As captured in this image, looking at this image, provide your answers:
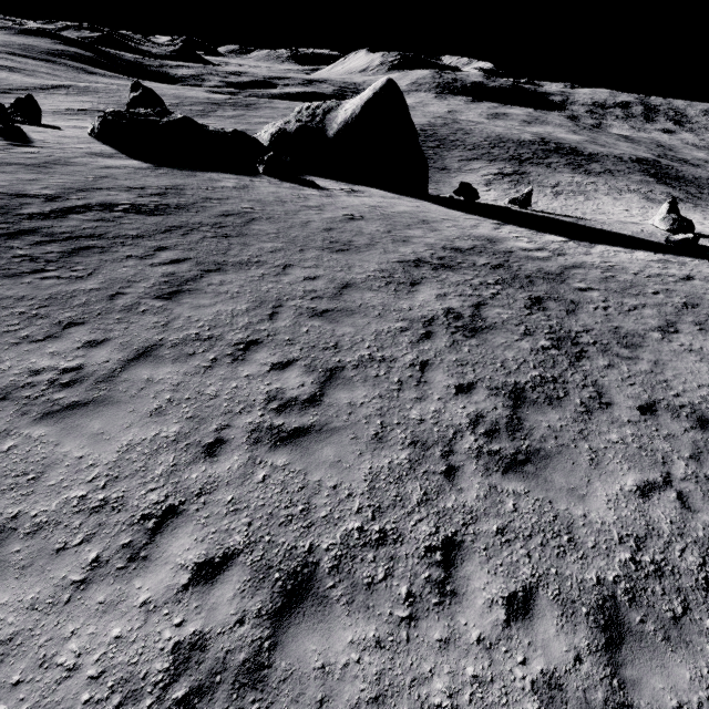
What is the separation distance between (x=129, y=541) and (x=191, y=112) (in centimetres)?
6959

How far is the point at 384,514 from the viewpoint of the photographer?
5.48 meters

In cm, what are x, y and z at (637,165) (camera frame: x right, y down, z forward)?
(5310, -3543, 6650)

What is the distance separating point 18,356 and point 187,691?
23.5ft

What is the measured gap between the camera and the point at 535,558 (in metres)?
5.19

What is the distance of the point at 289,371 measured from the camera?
25.4ft

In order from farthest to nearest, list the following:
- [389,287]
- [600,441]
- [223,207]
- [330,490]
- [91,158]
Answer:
[91,158] → [223,207] → [389,287] → [600,441] → [330,490]

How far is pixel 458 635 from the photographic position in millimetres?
4379

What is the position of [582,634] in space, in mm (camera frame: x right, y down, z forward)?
(2900, 3563, 4516)

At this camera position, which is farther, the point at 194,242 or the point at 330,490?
the point at 194,242

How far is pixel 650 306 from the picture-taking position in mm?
12055

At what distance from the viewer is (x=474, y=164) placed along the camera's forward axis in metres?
55.1

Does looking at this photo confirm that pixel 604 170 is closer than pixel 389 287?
No

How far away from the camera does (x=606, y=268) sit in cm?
1443

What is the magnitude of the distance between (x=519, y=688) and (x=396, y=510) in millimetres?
2381

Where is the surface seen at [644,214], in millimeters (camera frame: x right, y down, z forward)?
(30415, -14713, 37219)

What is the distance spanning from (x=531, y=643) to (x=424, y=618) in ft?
4.35

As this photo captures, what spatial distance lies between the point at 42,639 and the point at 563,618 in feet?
20.5

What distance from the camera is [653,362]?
30.8ft

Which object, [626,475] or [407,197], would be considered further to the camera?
[407,197]

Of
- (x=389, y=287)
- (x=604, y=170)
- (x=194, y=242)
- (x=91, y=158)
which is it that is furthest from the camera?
(x=604, y=170)

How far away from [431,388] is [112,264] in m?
9.77

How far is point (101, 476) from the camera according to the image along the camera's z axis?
5.50 meters
